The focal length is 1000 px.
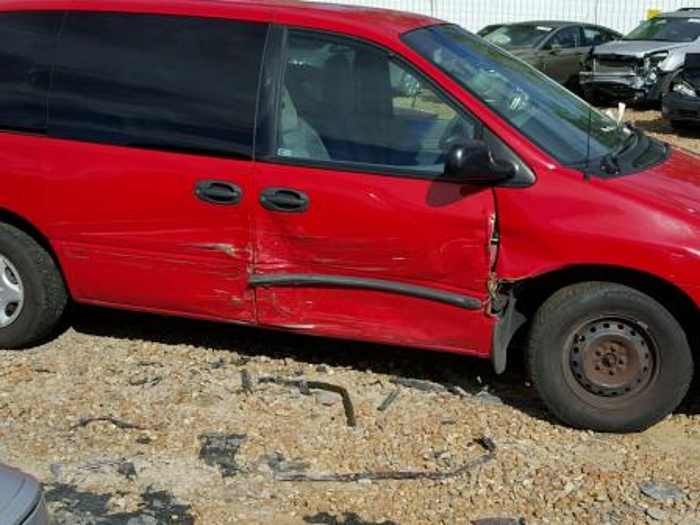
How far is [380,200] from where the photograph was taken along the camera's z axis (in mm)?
4358

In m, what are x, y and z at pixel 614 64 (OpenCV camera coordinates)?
(4.43, -3.30, 16.59)

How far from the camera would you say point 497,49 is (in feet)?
17.5

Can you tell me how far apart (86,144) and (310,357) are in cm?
158

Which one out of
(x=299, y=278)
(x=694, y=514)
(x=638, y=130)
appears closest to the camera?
(x=694, y=514)

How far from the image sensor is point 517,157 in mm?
4282

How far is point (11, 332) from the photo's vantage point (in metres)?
5.18

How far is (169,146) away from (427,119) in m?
1.21

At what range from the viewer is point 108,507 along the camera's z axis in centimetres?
380

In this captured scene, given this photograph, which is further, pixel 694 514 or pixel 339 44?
pixel 339 44

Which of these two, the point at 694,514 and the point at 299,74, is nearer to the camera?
the point at 694,514

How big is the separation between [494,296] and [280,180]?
3.56ft

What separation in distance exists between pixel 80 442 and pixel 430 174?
1913 mm

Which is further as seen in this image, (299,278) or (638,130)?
(638,130)

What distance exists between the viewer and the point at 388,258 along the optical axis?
14.5 feet

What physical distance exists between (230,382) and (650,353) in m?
2.00

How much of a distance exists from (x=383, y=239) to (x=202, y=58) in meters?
1.25

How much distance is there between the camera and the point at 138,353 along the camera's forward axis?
5320 mm

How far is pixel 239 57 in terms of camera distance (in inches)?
184

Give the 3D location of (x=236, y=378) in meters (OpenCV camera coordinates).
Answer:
(-0.56, 0.58, 4.99)

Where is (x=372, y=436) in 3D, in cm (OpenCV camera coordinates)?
(10, 76, 440)

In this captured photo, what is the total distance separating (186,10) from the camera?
4.81 meters

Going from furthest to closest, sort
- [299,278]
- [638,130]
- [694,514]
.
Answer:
[638,130], [299,278], [694,514]
